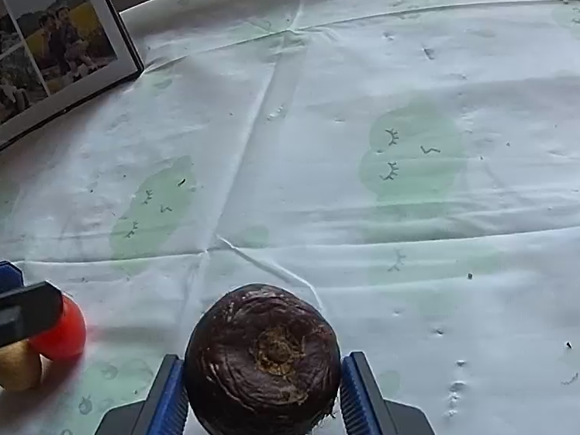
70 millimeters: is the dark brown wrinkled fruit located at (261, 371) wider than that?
no
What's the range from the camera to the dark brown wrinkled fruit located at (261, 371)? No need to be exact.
11 centimeters
